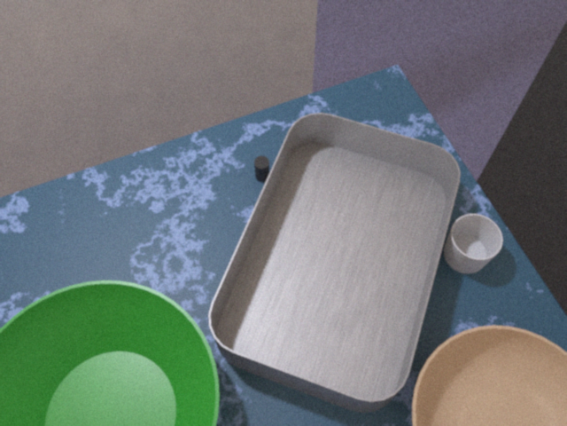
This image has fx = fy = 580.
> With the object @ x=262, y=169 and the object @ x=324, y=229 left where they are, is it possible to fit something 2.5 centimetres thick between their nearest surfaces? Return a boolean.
false
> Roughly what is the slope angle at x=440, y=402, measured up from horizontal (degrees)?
roughly 32 degrees
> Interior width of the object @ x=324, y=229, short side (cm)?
roughly 19.6 centimetres
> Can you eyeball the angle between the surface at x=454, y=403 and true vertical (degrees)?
roughly 82 degrees
